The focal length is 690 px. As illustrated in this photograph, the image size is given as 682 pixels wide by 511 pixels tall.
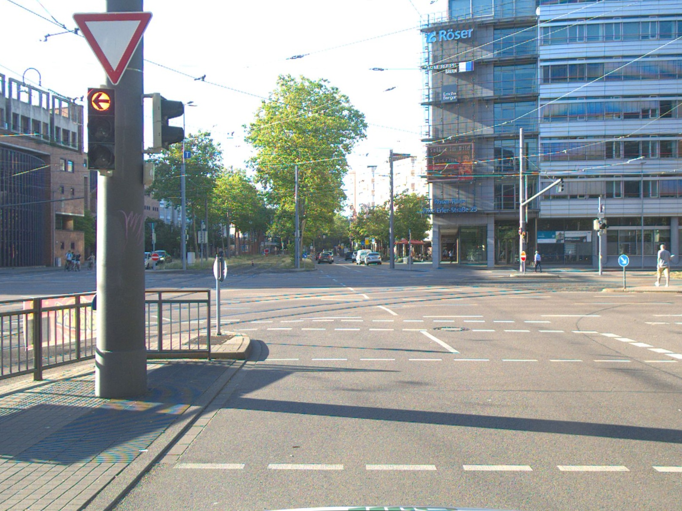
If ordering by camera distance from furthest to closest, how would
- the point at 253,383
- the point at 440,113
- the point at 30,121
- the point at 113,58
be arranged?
the point at 30,121 → the point at 440,113 → the point at 253,383 → the point at 113,58

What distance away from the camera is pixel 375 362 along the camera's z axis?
9739 millimetres

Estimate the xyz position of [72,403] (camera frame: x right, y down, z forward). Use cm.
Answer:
(-274, 144, 714)

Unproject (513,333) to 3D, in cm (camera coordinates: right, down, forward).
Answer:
(339, 146, 1344)

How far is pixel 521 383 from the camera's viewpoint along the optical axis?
26.9ft

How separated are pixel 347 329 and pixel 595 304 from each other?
9.09 m

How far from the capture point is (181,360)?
10026 mm

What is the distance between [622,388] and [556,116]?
183ft

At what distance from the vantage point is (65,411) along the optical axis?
6.82 m

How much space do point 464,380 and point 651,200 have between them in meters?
56.2

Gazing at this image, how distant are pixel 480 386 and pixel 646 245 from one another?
188 ft

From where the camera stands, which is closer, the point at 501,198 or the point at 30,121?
the point at 501,198

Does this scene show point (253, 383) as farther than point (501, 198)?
No

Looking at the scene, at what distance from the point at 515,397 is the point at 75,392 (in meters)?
4.78

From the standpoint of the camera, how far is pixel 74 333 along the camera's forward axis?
30.0 ft

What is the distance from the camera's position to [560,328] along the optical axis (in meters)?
14.1

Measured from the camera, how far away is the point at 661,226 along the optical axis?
59229 mm

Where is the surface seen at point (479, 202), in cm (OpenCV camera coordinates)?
(1272, -462, 6276)

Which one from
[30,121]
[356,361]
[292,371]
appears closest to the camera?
[292,371]

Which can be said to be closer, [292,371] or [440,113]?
[292,371]

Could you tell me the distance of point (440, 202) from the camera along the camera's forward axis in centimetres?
6289

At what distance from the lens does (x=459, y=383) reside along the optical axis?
8183 mm

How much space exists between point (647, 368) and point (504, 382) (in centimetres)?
239
